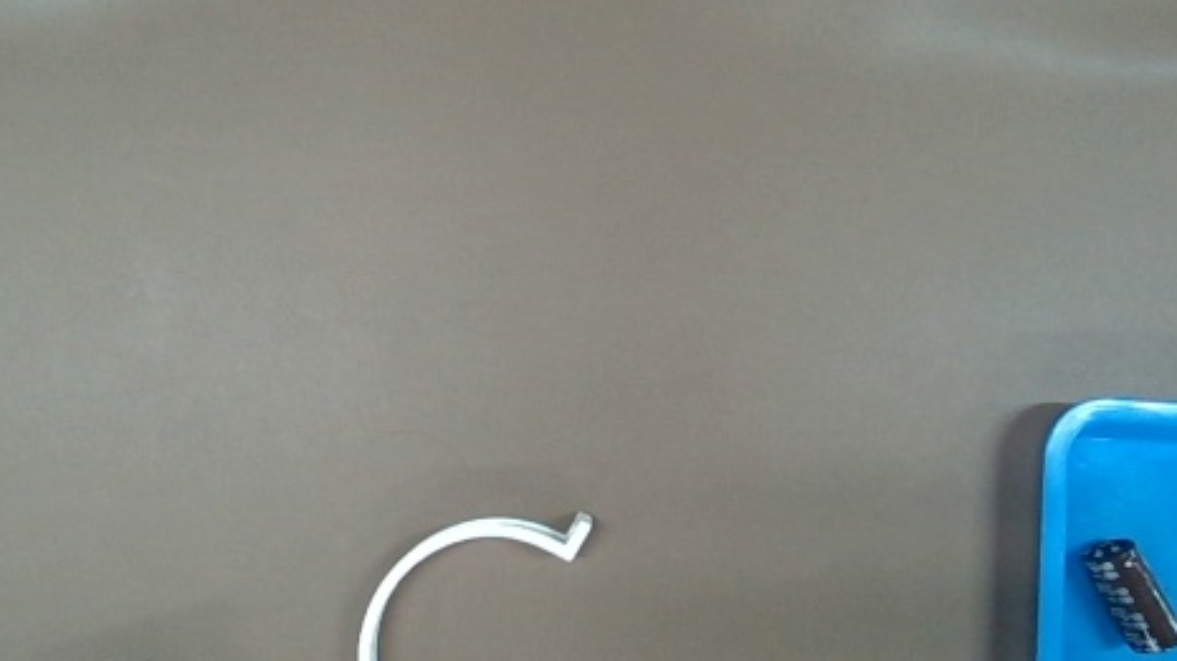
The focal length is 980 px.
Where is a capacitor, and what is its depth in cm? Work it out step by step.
Location: (1125, 581)
Edges: (1104, 542), (1161, 649)
Size in the image = sqrt((1161 - 1104)^2 + (649 - 542)^2) = 121 px
Physical size: about 6.6 cm
Distance = focal length * physical size / size in the image = 980 * 6.6 / 121 = 53.5 cm
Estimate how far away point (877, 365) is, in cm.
60.3
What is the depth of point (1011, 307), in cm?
60.4
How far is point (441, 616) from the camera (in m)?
0.598
